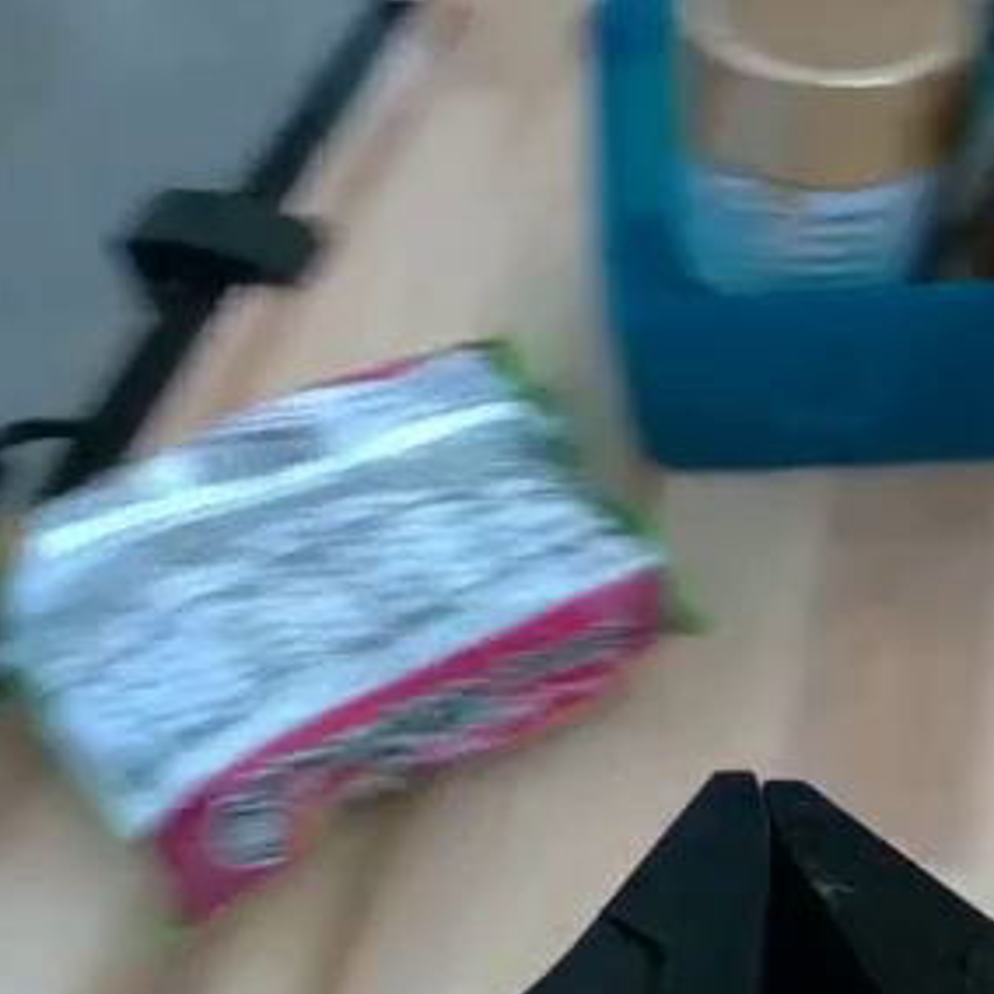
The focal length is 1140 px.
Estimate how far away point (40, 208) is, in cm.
161.8
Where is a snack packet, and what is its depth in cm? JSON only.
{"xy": [344, 593], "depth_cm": 23.2}
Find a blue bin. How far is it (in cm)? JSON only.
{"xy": [957, 369], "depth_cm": 27.5}
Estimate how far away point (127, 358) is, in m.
0.325
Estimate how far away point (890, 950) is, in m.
0.070
